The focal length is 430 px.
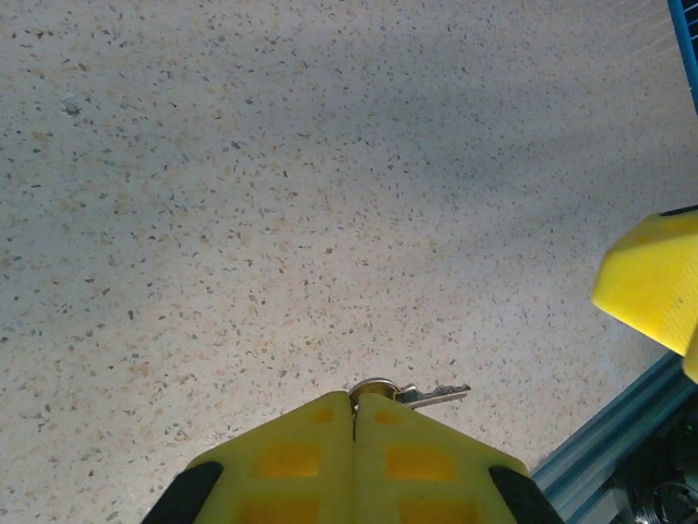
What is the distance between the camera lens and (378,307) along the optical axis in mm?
251

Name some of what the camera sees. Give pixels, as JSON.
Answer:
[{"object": "thin dark metal key", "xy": [420, 394]}]

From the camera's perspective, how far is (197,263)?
7.99 inches

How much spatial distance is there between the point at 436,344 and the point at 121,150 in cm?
20.5

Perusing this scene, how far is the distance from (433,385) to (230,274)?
0.14m

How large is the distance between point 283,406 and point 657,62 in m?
0.55

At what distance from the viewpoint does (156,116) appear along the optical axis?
20.1 centimetres

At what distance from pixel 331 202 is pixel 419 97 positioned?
4.20 inches

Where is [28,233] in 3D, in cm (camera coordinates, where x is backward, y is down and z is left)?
(-17.1, -1.2, 13.0)

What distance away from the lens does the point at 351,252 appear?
0.808 feet

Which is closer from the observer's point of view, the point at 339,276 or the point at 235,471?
the point at 235,471

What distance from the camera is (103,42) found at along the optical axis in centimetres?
19.3

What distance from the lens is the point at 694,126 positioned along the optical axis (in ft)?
1.66

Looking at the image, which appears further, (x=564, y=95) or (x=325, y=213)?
(x=564, y=95)

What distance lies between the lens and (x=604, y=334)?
363 mm

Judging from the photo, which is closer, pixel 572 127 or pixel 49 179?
pixel 49 179

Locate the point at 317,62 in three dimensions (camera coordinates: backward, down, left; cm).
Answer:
(-25.0, -11.8, 1.8)

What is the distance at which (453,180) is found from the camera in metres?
0.29
